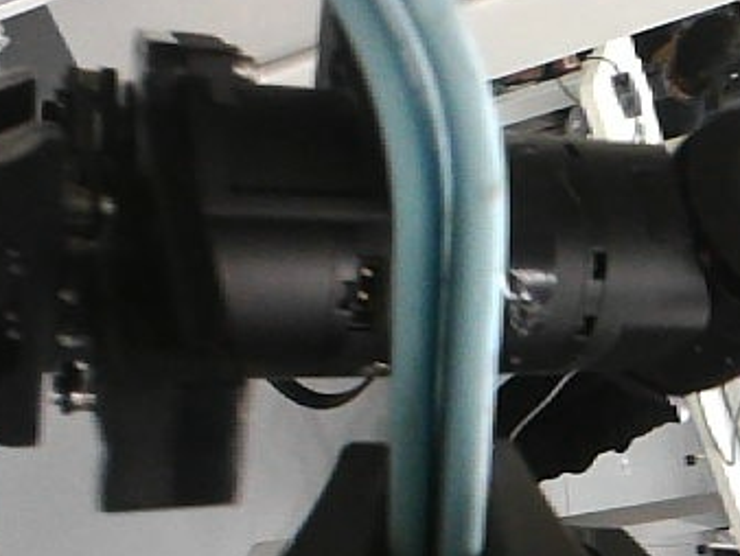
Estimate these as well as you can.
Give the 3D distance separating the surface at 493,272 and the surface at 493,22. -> 50.0 inches
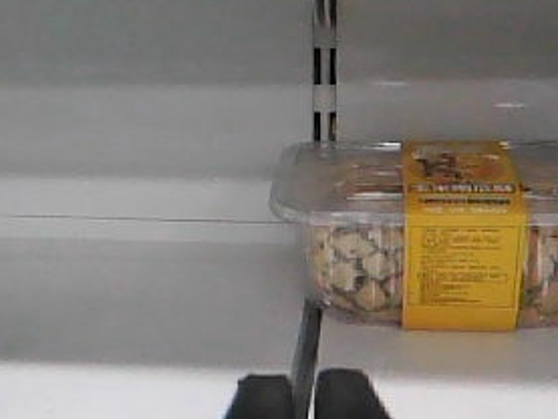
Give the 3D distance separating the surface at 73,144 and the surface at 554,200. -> 15.1 inches
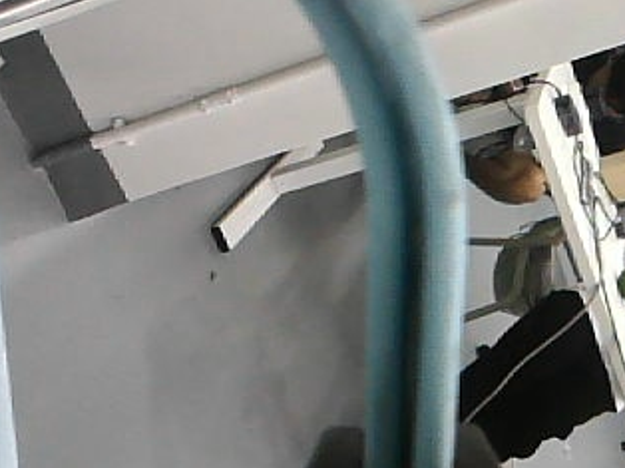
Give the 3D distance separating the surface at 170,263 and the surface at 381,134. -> 69.7 inches
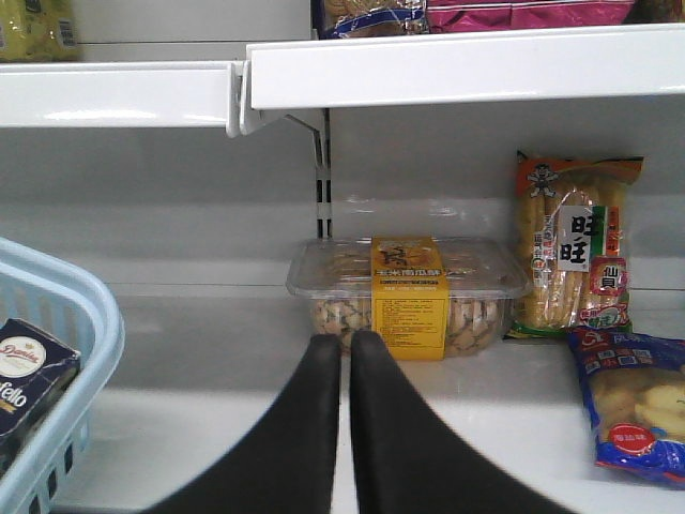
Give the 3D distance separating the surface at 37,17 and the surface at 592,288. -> 24.5 inches
